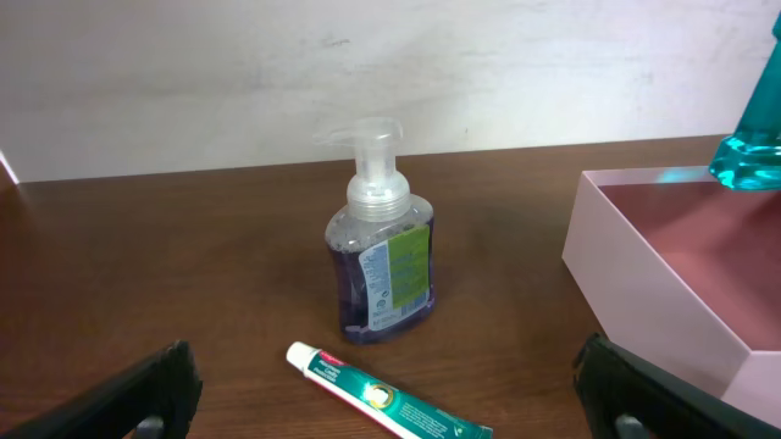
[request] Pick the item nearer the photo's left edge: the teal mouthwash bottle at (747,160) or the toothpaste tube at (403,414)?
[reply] The toothpaste tube
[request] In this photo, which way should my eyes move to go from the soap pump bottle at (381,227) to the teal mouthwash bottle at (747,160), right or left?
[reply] Right
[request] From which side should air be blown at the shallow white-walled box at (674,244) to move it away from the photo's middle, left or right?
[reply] Left
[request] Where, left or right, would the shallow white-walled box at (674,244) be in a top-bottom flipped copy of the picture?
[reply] Right
